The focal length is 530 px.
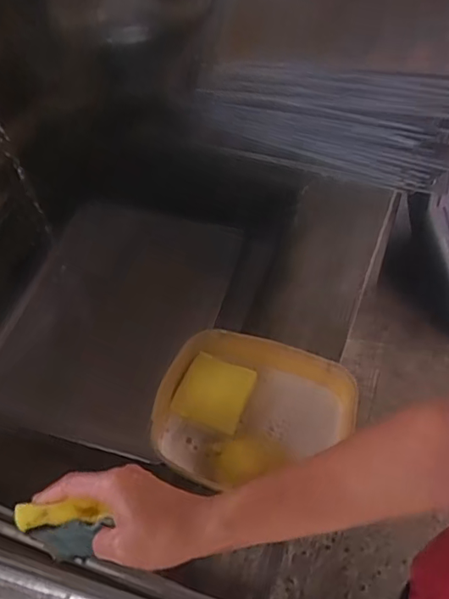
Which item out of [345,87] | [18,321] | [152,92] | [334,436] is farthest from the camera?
[152,92]

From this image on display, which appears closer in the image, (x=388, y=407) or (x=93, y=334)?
(x=93, y=334)

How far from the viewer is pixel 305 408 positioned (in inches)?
24.39

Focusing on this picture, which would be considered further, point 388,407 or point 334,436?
point 388,407

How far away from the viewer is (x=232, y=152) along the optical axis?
97.2 centimetres

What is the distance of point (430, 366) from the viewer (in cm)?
148.5

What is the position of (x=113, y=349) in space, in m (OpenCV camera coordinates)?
(-0.197, 0.090, 0.956)

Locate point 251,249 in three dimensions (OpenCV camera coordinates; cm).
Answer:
(5.6, -10.5, 112.3)

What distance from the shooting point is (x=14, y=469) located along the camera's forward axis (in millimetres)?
727

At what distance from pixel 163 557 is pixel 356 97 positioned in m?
0.686

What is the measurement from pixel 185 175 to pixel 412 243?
2.033 feet

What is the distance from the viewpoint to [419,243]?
133.4 cm

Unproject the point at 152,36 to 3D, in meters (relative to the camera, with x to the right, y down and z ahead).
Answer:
(-0.128, -0.462, 0.929)

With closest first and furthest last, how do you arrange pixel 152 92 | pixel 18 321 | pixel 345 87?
pixel 345 87, pixel 18 321, pixel 152 92

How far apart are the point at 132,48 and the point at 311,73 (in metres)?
0.349

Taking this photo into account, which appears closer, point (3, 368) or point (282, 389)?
point (282, 389)

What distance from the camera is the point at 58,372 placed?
2.917ft

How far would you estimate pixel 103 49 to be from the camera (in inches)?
37.17

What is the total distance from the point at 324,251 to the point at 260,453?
0.568 m

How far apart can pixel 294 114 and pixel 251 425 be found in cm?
50.8

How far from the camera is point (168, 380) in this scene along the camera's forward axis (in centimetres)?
62.3

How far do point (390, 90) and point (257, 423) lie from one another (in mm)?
540

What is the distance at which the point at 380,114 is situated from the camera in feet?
2.677
